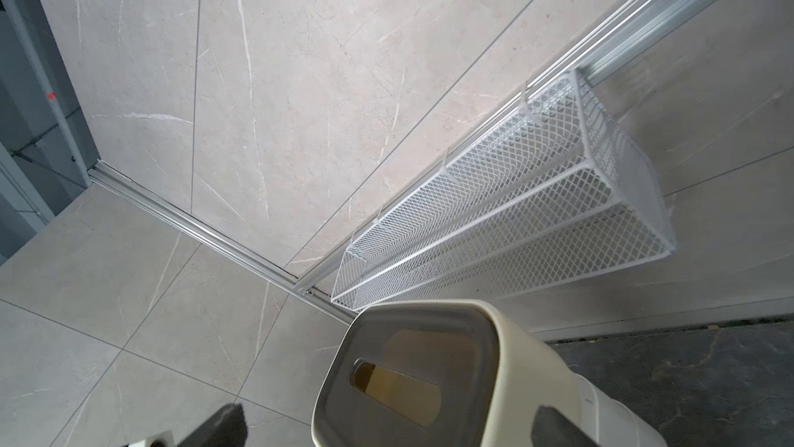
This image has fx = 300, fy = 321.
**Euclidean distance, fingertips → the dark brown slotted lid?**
The dark brown slotted lid is 10.4 cm away.

